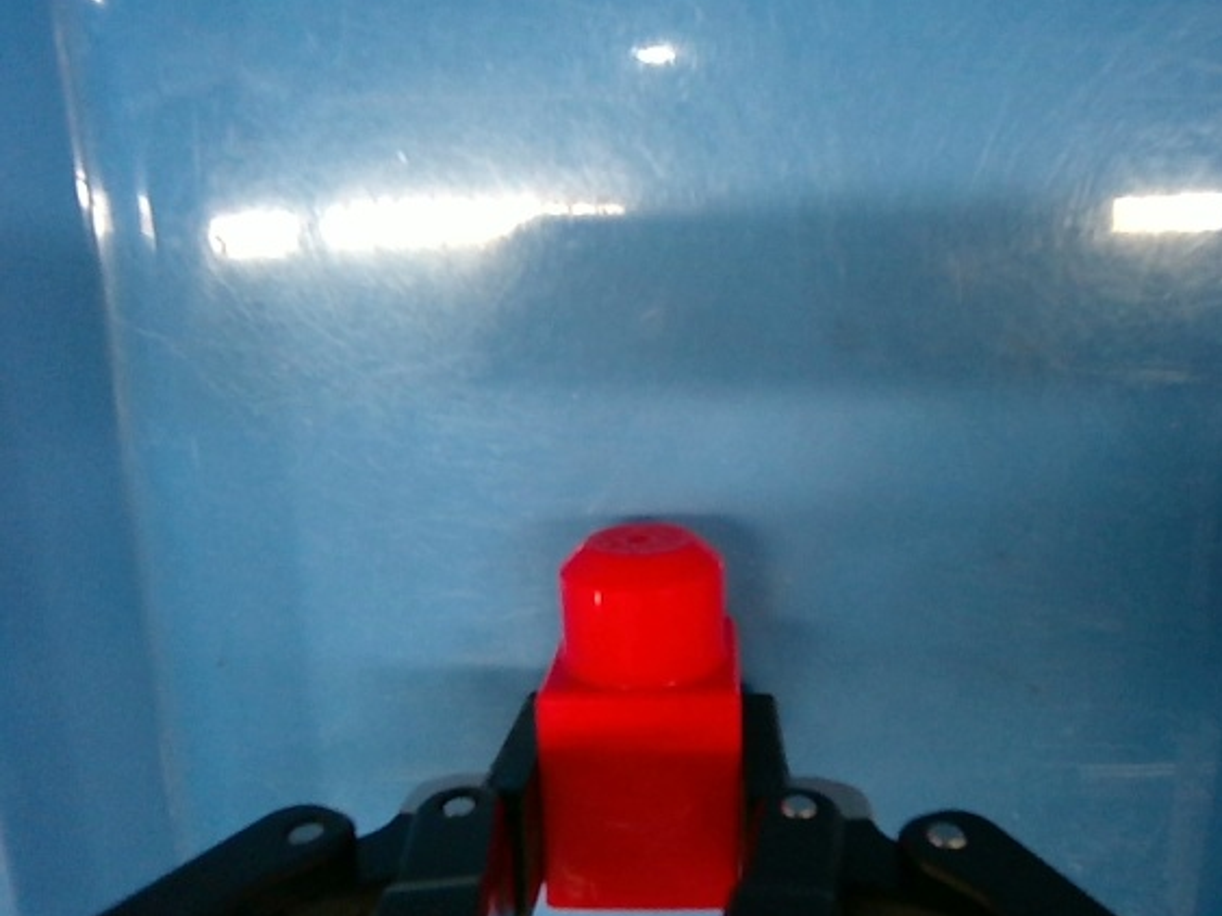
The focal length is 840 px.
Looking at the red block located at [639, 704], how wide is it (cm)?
3.1 cm
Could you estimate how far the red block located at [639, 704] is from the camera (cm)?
12.6 cm
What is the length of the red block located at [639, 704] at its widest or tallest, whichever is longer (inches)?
2.4 in
